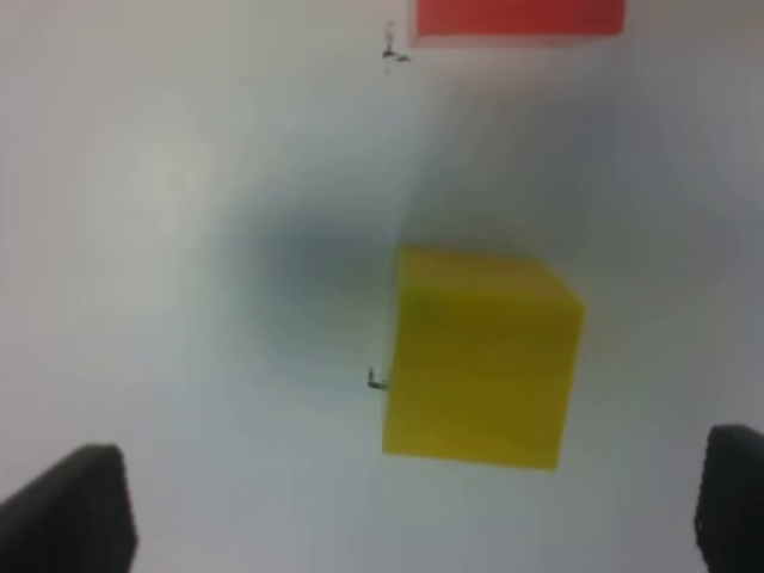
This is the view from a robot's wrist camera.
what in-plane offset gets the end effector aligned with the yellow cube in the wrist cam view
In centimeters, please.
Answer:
Right: 1.6 centimetres and up: 0.3 centimetres.
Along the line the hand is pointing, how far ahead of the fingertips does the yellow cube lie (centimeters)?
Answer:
3.7 centimetres.
